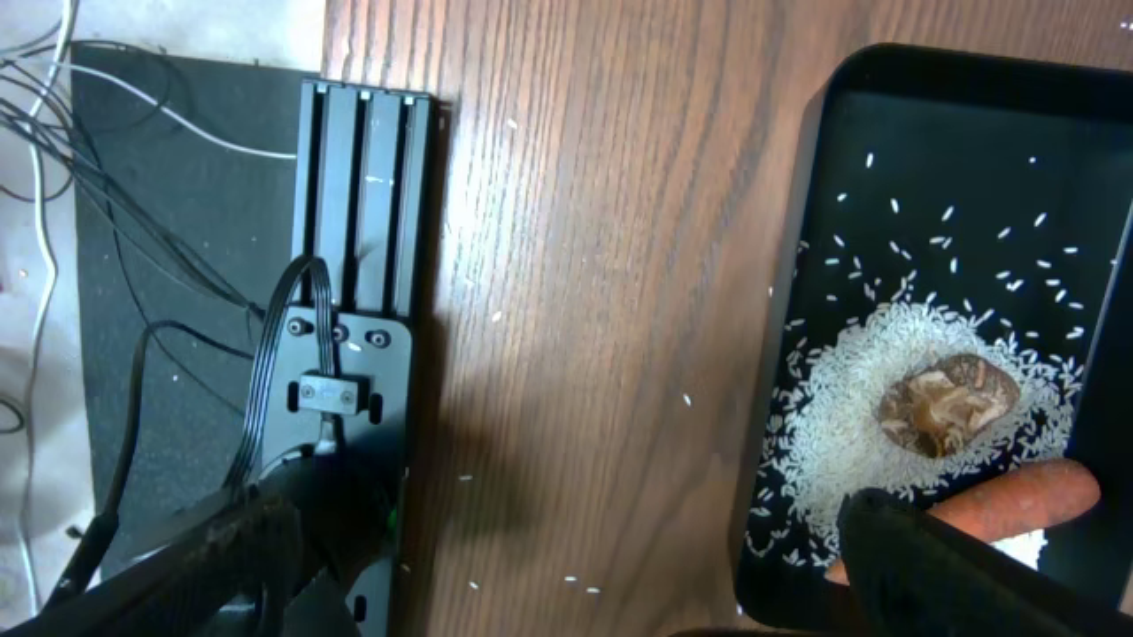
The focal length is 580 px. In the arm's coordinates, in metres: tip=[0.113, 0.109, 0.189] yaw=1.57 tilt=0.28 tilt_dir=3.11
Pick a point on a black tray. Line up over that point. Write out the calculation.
Black tray: at (997, 135)
Going straight down, the gripper lands at: (566, 317)
Gap right in the picture ≈ 0.204 m
Gap up in the picture ≈ 0.089 m
Picture right, in the arm's axes = (cos(yaw), sin(yaw)) = (cos(1.57), sin(1.57)) = (0.001, 1.000)
Picture up, in the arm's axes = (-sin(yaw), cos(yaw)) = (-1.000, 0.001)
Move = gap right · picture right + gap up · picture up = 0.204 · (0.001, 1.000) + 0.089 · (-1.000, 0.001) = (-0.089, 0.204) m
Goal = tip + move = (0.113, 0.109) + (-0.089, 0.204) = (0.024, 0.313) m
Distance to move = √((-0.089)² + 0.204²) = 0.223 m
Lined up before moving (within 0.02 m)? 0.223 ≥ 0.02, so no
